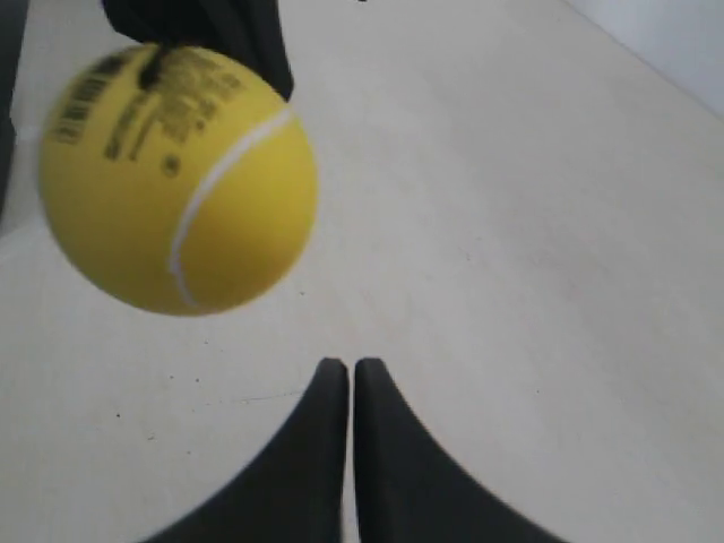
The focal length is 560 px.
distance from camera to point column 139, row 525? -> Around 0.258 meters
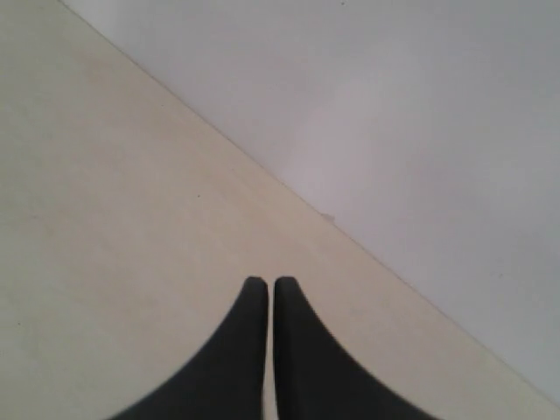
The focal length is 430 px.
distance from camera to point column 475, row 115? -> Around 0.468 meters
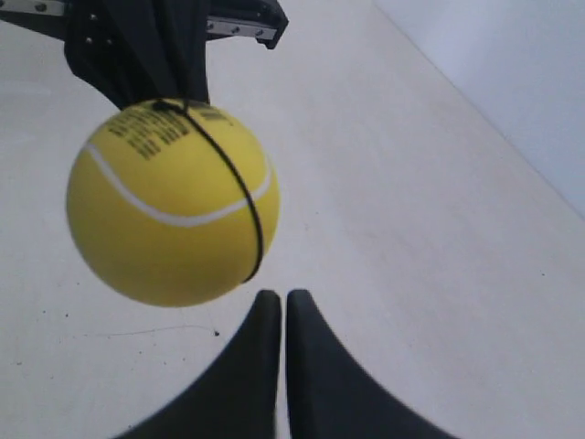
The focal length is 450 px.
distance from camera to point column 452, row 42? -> Around 0.776 meters
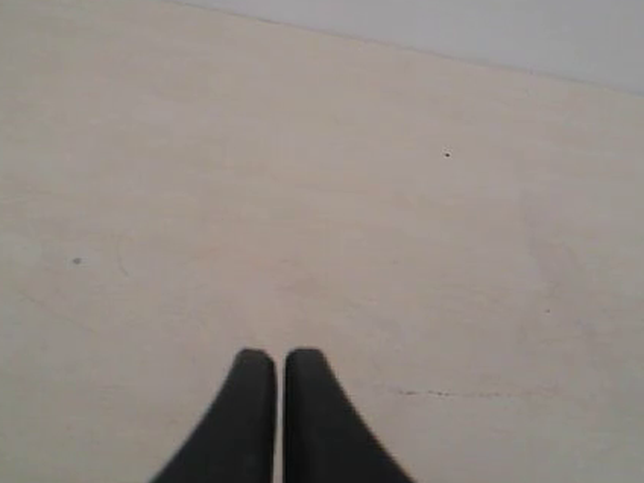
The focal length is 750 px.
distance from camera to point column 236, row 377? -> Around 0.105 meters
